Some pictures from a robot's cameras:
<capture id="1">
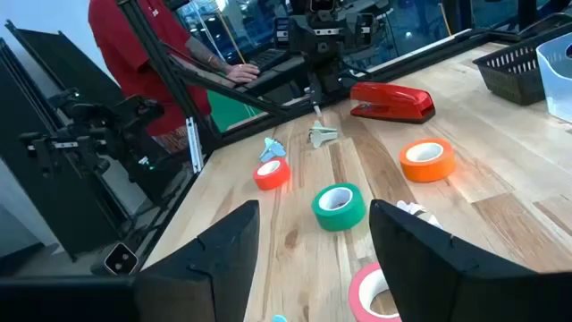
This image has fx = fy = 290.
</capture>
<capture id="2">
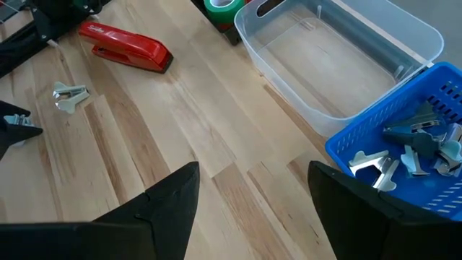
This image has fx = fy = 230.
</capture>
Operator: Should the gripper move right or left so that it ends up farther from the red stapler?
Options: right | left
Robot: right
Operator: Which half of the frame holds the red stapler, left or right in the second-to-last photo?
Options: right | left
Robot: right
